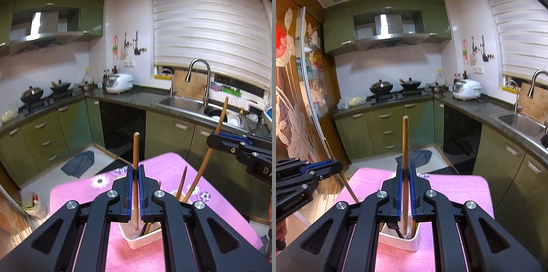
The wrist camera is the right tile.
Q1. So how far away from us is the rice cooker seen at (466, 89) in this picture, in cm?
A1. Around 117.7 centimeters.

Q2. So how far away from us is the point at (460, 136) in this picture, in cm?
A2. Around 118.2 centimeters.

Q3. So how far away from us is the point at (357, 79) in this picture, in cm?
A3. Around 170.3 centimeters.

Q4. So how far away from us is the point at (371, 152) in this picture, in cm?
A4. Around 170.8 centimeters.

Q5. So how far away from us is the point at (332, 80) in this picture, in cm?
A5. Around 147.1 centimeters.

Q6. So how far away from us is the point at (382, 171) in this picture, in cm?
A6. Around 56.5 centimeters.

